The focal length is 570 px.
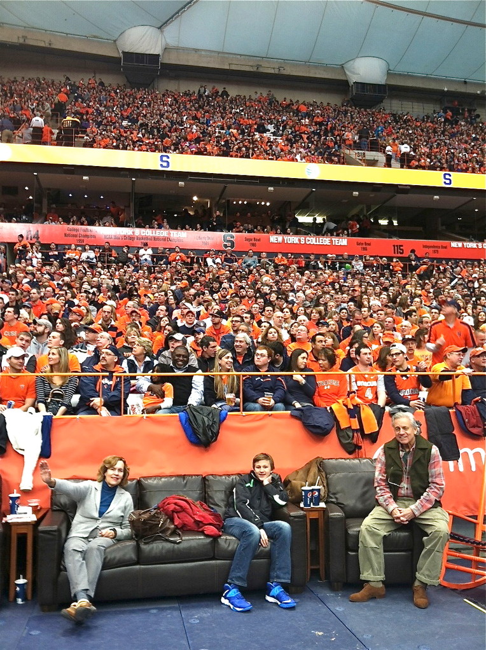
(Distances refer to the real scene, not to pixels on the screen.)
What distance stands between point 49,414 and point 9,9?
26.1 metres

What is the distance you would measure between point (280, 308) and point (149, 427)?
19.2 ft

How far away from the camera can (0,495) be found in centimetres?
498

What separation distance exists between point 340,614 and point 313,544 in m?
0.83

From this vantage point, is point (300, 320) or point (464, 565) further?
point (300, 320)

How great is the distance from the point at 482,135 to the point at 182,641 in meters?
31.4

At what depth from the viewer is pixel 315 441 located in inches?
241

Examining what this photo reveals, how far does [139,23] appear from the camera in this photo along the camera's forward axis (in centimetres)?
2703

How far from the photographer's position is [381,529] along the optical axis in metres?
4.87

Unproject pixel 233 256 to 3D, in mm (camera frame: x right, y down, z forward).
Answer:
(-327, -2426, 20281)

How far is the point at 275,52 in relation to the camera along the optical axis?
30500 millimetres

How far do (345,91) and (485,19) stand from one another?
795cm

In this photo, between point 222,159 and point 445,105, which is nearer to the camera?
point 222,159

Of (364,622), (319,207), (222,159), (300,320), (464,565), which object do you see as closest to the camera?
(364,622)

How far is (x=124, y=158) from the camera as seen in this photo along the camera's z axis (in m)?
22.3

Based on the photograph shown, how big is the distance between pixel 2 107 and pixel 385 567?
25.3m

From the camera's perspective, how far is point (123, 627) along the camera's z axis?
4211mm

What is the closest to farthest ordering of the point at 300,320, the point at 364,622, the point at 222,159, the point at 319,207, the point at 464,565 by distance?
the point at 364,622 → the point at 464,565 → the point at 300,320 → the point at 222,159 → the point at 319,207

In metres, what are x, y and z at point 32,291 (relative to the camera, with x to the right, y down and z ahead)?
(-4.18, -0.66, 11.34)

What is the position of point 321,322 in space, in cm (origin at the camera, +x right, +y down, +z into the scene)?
(134, -5, 973)

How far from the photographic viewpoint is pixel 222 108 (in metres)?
28.1

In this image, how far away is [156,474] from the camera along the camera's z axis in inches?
227

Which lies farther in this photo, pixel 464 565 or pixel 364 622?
pixel 464 565
